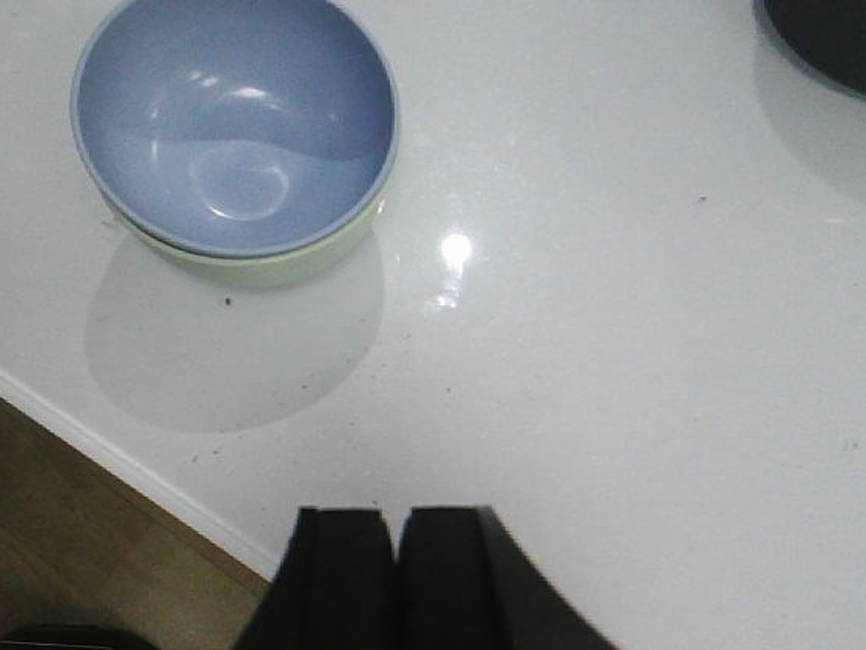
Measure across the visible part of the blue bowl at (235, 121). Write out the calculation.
Physical size ~ 13.2 cm
Edge pixels: (74, 130), (396, 130)
Size in the image = 396 - 74 = 322 px
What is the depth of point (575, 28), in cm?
44.6
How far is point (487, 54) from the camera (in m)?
0.437
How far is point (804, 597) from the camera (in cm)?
31.3
